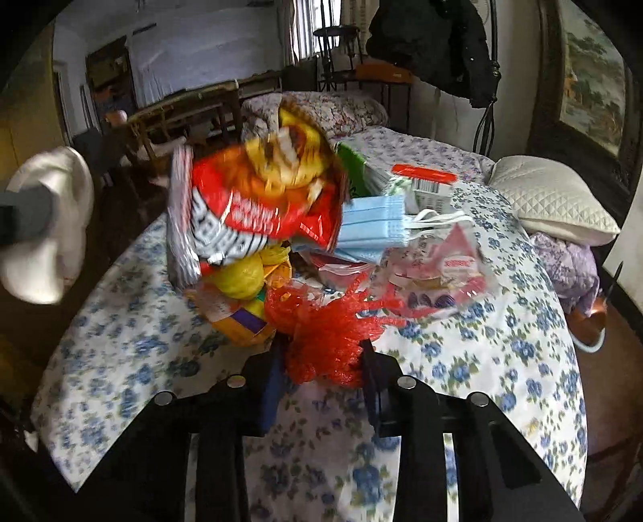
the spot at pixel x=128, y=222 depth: 47.8 inches
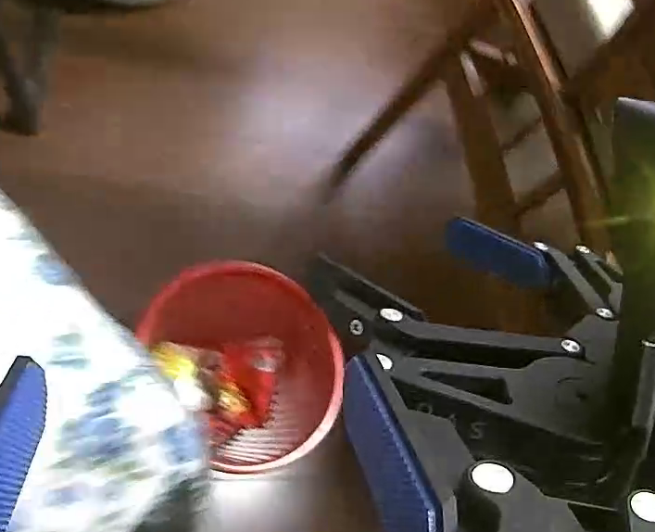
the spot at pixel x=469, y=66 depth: 26.9 inches
